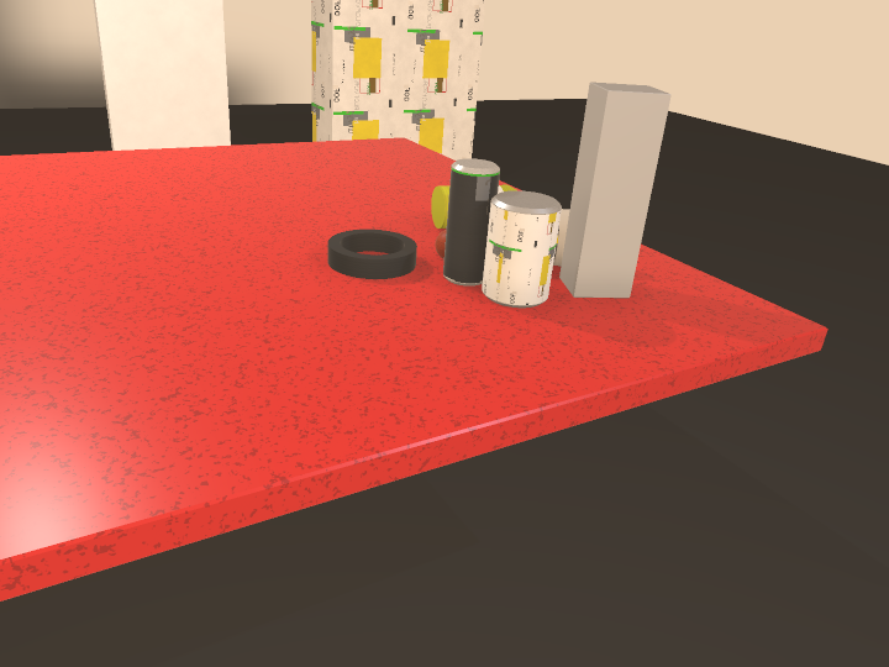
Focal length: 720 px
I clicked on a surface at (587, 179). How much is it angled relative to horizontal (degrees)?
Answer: 89
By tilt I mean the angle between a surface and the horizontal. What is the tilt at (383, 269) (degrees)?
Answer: 90
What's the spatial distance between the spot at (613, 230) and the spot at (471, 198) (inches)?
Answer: 6.2
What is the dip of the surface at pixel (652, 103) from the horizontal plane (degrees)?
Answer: 90
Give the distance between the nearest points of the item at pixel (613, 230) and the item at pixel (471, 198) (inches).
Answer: 3.5
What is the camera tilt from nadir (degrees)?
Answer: 64
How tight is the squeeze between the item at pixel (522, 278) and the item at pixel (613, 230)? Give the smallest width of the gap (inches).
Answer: 1.2
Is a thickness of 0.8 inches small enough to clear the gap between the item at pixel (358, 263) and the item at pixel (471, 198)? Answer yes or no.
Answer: yes
